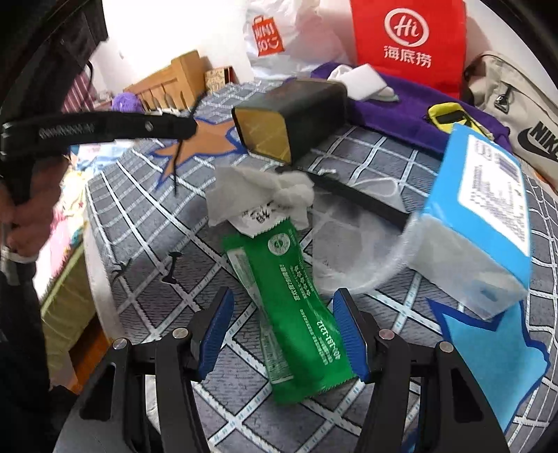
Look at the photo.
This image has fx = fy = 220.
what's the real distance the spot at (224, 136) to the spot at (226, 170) 0.149 meters
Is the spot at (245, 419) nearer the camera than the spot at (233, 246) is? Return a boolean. true
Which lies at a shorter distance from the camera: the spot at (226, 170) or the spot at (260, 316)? the spot at (260, 316)
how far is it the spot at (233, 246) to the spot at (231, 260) 0.012 meters
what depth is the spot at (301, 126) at 0.190 meters
